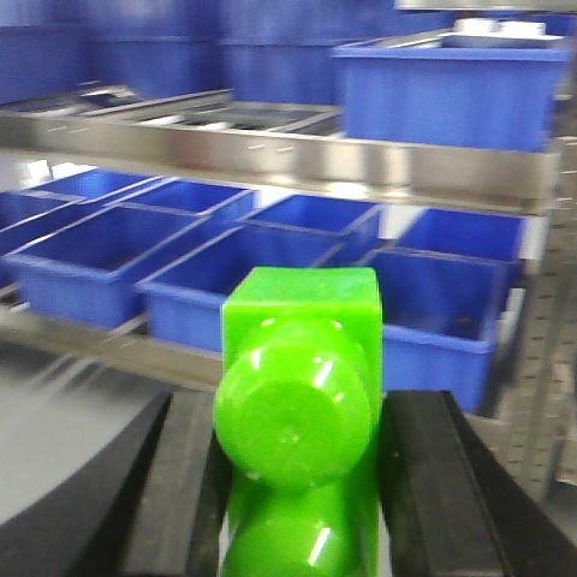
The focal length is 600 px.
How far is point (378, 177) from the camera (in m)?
1.034
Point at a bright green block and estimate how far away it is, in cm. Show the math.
Pixel: (301, 387)
Opposite edges: (215, 422), (378, 422)
Span in pixels = 378 - 215 = 163 px
Real span ≈ 2.8 cm
Depth = focal length × real span / span in pixels = 600 × 2.8 / 163 = 10.3 cm
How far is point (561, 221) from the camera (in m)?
1.076
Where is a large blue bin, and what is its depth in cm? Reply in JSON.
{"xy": [185, 293], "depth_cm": 137.1}
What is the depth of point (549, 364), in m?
1.215
